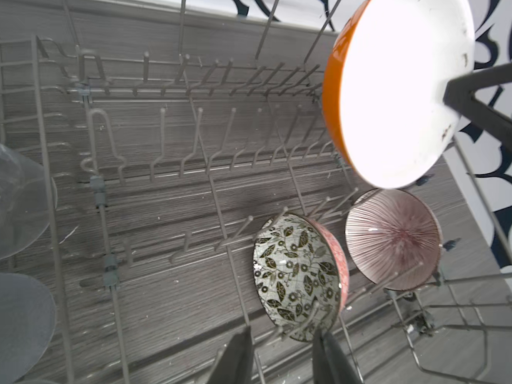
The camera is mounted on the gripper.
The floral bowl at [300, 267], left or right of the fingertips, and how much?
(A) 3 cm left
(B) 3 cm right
(B) 3 cm right
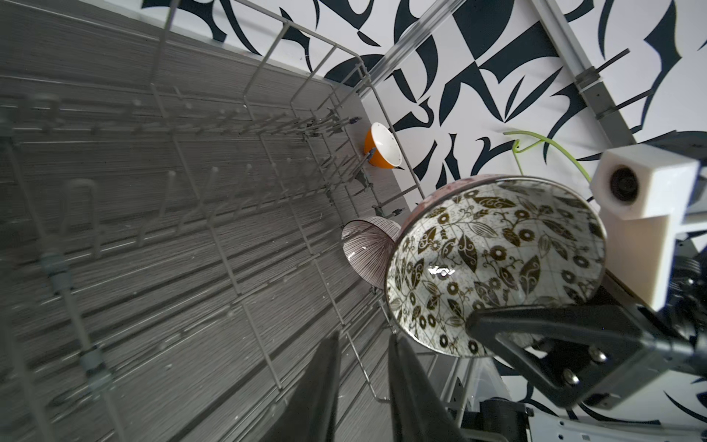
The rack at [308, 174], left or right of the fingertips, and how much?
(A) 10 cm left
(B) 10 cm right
(A) 10 cm left
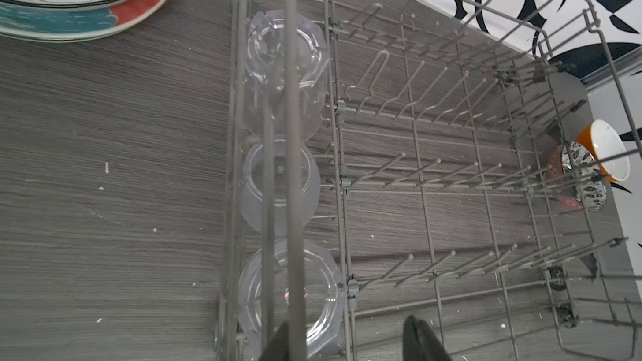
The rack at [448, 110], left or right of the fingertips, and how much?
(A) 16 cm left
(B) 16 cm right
(B) 16 cm right
